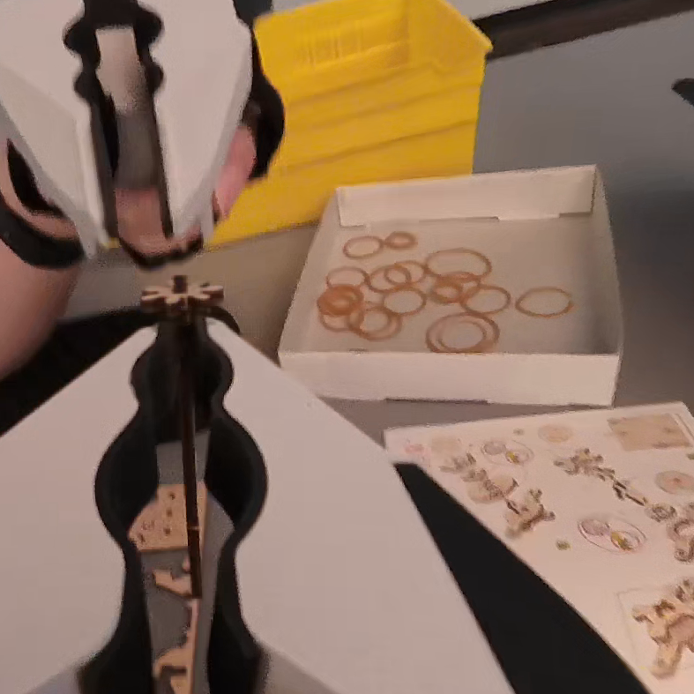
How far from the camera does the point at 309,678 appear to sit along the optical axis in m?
0.067

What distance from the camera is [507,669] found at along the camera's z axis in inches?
2.86

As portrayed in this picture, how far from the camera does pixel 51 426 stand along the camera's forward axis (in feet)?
0.311

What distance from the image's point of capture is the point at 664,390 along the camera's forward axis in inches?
15.76

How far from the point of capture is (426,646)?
7.3cm

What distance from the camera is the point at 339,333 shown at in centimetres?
46.2

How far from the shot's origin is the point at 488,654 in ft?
0.242
